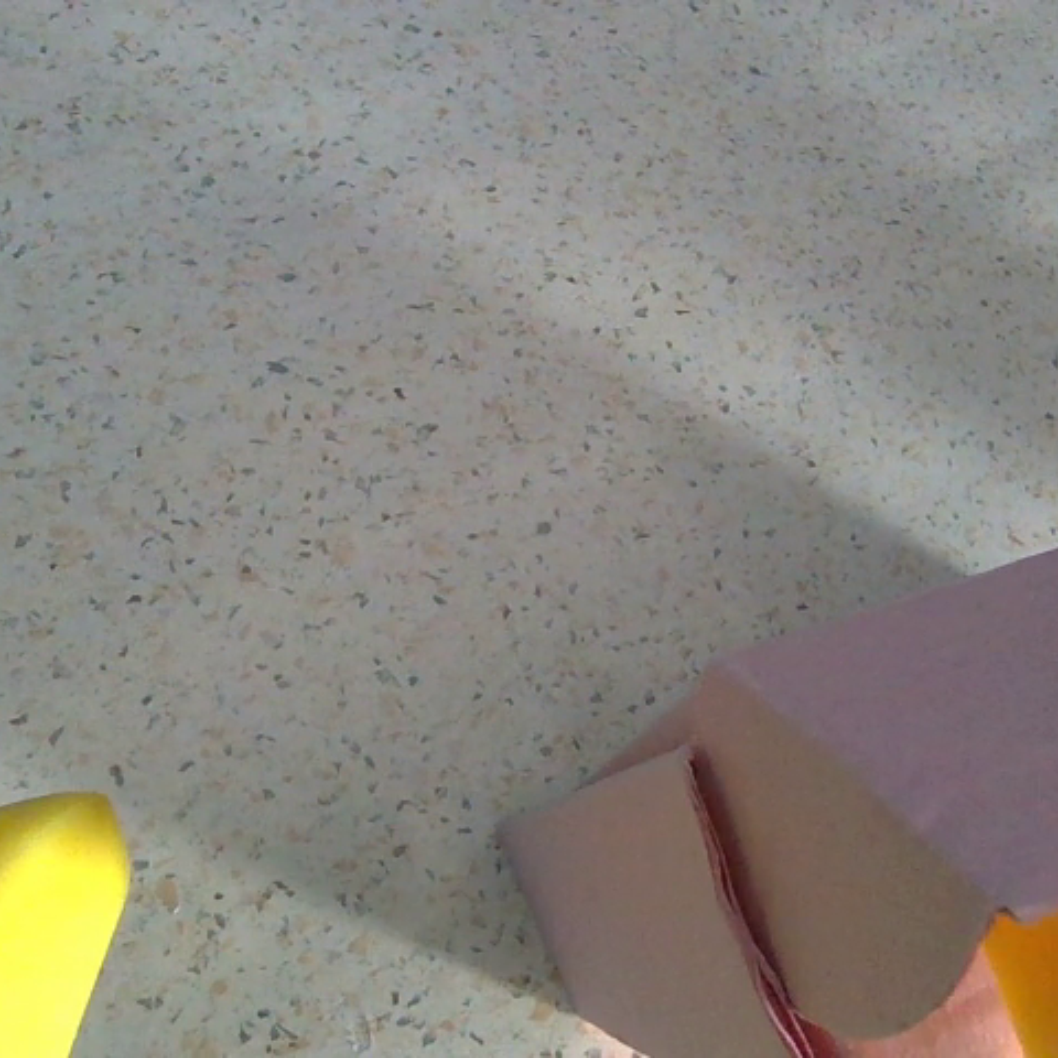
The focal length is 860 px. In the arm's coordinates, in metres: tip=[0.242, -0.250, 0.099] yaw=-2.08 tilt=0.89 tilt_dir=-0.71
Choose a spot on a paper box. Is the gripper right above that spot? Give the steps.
Paper box: at (779, 880)
Going straight down, the gripper lands at: (440, 862)
Offset right in the image: about 0.023 m
Offset up in the image: about -0.003 m
Image right, in the arm's axes = (cos(yaw), sin(yaw)) = (cos(-2.08), sin(-2.08)) = (-0.487, -0.873)
Image up, in the arm's axes = (-sin(yaw), cos(yaw)) = (0.873, -0.487)
Move = offset right * image right + offset up * image up = 0.023 * (-0.487, -0.873) + (-0.003) * (0.873, -0.487) = (-0.014, -0.019) m
Target = tip + move = (0.242, -0.250) + (-0.014, -0.019) = (0.228, -0.269) m
Distance to move = sqrt((-0.014)^2 + (-0.019)^2) = 0.024 m
Lined up (within 0.02 m)? 0.024 >= 0.02, so no
